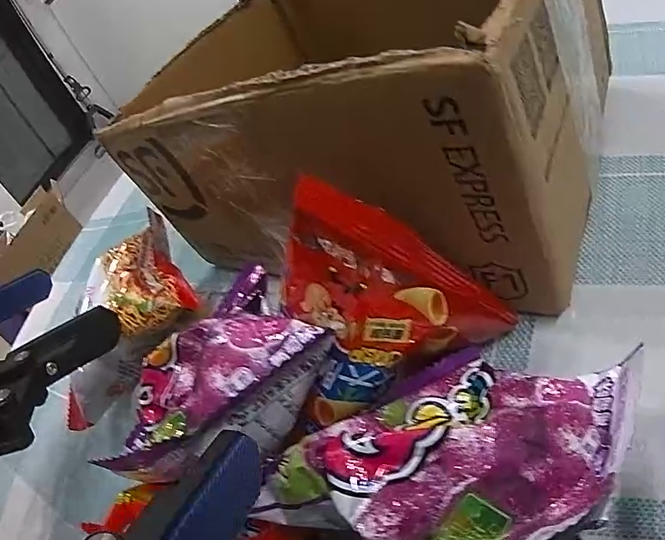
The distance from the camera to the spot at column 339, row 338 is 5.5 inches.
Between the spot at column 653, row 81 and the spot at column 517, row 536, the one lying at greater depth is the spot at column 653, row 81.
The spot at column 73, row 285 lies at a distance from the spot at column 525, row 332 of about 15.2 inches.
